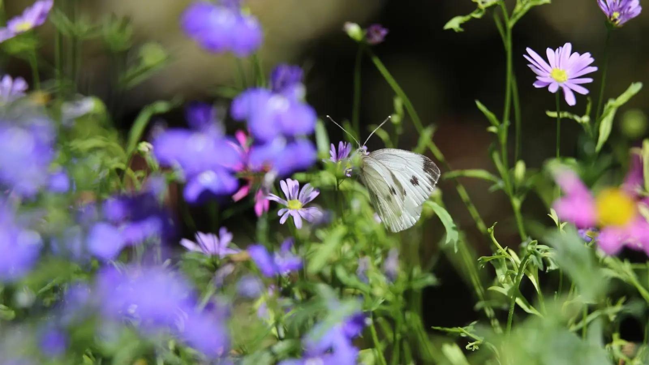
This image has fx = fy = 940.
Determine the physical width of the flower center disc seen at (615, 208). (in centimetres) 1.0 centimetres
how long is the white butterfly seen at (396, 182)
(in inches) 1.7 inches
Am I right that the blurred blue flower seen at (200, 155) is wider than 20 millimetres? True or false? True
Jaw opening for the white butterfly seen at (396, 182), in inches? 0.9 inches
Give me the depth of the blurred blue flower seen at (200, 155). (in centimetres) 30.6 centimetres
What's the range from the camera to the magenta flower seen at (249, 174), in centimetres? 29.3 centimetres
